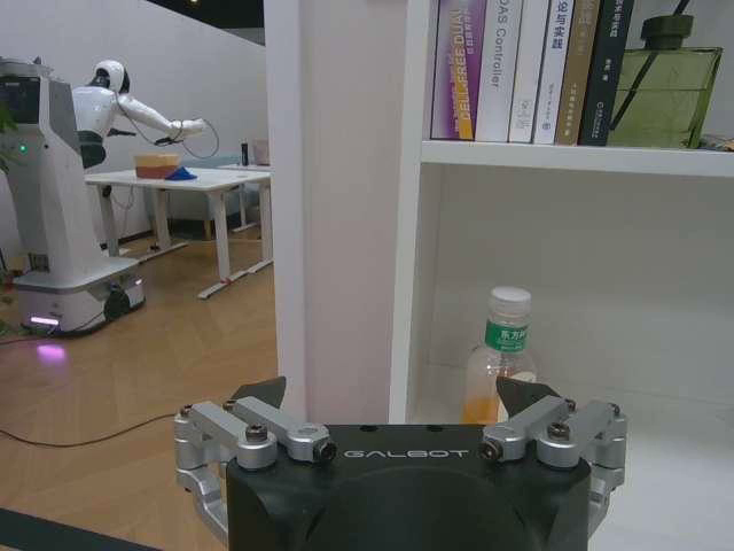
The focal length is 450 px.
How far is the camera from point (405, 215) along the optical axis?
413mm

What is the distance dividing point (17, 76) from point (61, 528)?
189.5 cm

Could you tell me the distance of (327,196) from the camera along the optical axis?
2.270ft

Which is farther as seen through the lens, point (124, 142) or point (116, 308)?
point (124, 142)

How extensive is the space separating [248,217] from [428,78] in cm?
466.4

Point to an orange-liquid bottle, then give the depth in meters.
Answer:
(499, 355), 0.453 meters

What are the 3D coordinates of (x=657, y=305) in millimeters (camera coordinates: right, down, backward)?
(396, 34, -612)

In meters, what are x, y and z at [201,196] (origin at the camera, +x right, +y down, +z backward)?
(-1.556, -0.782, -4.180)

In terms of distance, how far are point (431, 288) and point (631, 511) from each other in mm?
338

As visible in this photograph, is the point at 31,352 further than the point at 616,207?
Yes

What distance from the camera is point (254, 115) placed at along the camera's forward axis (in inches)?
192.86

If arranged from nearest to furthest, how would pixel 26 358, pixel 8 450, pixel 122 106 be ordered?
pixel 8 450 < pixel 26 358 < pixel 122 106

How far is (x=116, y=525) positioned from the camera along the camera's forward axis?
1.290 m

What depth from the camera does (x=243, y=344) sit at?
7.666ft

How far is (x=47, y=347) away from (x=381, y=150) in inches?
92.32

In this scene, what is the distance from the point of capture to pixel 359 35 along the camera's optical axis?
0.609 metres

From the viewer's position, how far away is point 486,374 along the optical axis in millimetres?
458

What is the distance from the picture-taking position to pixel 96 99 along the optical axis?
2393 mm
